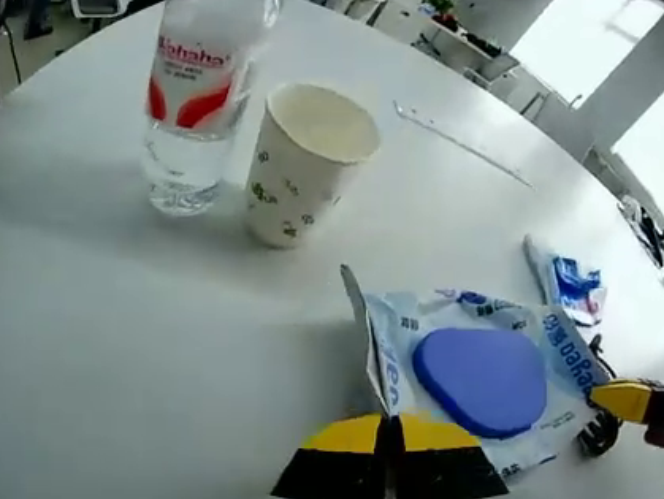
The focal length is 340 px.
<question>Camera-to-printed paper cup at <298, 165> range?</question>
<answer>Depth: 0.149 m.</answer>
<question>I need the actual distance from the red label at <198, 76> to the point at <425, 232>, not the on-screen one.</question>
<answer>Around 0.218 m, point to point.</answer>
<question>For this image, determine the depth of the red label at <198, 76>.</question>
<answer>Somewhere near 0.121 m.</answer>
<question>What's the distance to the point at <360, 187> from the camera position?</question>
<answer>It's 0.280 m away.</answer>
